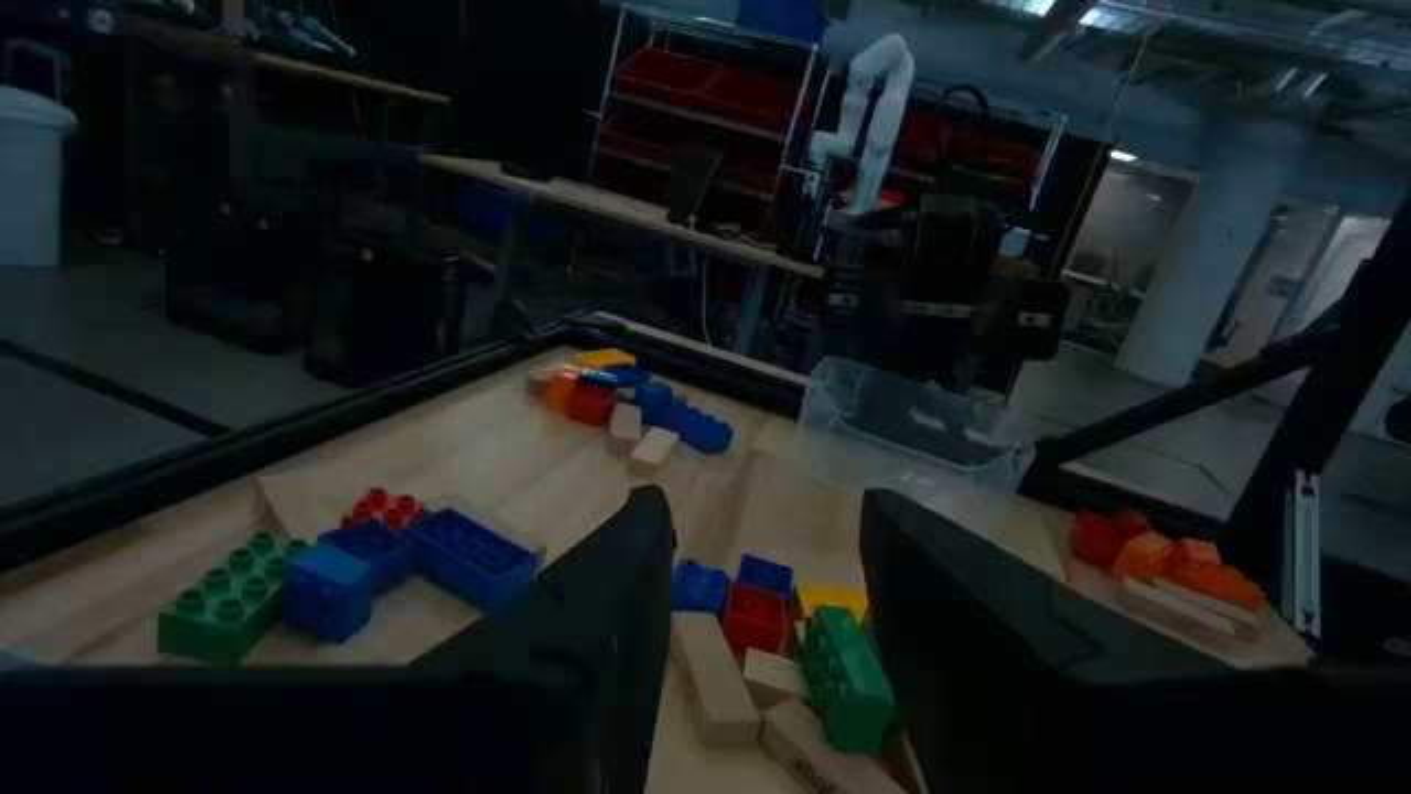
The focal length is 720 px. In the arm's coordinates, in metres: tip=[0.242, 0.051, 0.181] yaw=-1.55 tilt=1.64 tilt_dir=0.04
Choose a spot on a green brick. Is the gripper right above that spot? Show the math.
Green brick: pixel (217, 618)
Where the gripper would land: below the image
Offset right in the image ≈ -0.174 m
Offset up in the image ≈ 0.151 m
Image right, in the arm's axes = (cos(yaw), sin(yaw)) = (cos(-1.55), sin(-1.55)) = (0.021, -1.000)
Image up, in the arm's axes = (-sin(yaw), cos(yaw)) = (1.000, 0.021)
Move = offset right × image right + offset up × image up = -0.174 × (0.021, -1.000) + 0.151 × (1.000, 0.021) = (0.147, 0.177) m
Target = tip + move = (0.242, 0.051) + (0.147, 0.177) = (0.389, 0.228) m
Length of the move = √(0.147² + 0.177²) = 0.230 m
Lined up (within 0.02 m)? 0.230 ≥ 0.02, so no
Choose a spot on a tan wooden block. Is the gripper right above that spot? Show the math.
Tan wooden block: pixel (722, 706)
Where the gripper would land: below the image
Offset right in the image ≈ 0.039 m
Offset up in the image ≈ 0.171 m
Image right, in the arm's axes = (cos(yaw), sin(yaw)) = (cos(-1.55), sin(-1.55)) = (0.021, -1.000)
Image up, in the arm's axes = (-sin(yaw), cos(yaw)) = (1.000, 0.021)
Move = offset right × image right + offset up × image up = 0.039 × (0.021, -1.000) + 0.171 × (1.000, 0.021) = (0.172, -0.035) m
Target = tip + move = (0.242, 0.051) + (0.172, -0.035) = (0.414, 0.016) m
Length of the move = √(0.172² + (-0.035)²) = 0.176 m
Lined up (within 0.02 m)? 0.176 ≥ 0.02, so no
